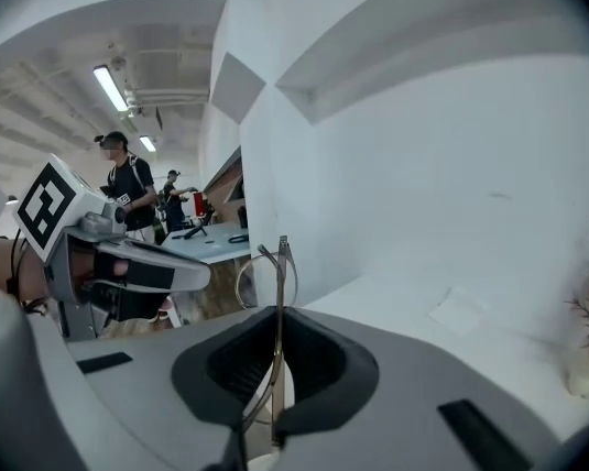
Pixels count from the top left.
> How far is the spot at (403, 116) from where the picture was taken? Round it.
about 32 cm
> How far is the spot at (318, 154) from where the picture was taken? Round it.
about 60 cm
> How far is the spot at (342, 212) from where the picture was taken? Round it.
about 57 cm
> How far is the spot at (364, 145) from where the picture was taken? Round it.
about 44 cm
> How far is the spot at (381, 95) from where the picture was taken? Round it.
about 34 cm
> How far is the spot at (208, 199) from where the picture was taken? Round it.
about 366 cm
